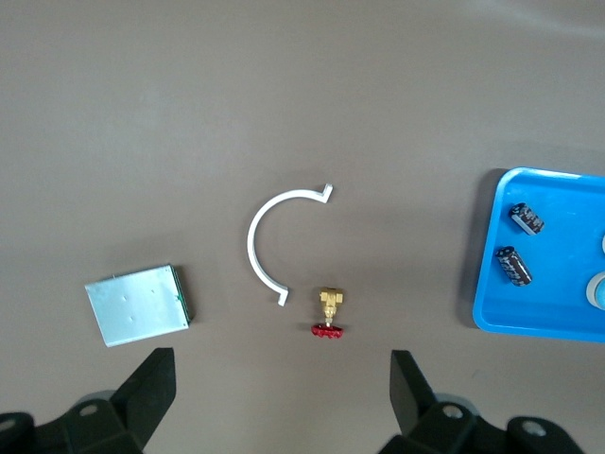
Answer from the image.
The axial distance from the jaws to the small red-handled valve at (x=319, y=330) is 39.2 cm.
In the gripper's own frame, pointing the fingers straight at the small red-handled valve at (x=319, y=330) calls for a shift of 3.2 cm right and 12.6 cm down.
